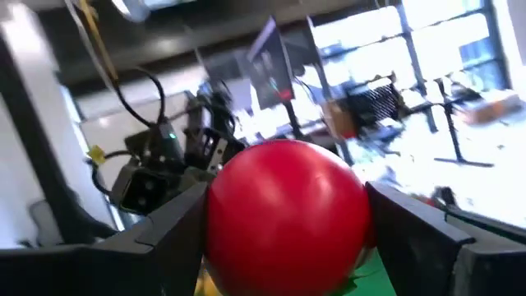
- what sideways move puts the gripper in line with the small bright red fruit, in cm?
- Left by 0.4cm.
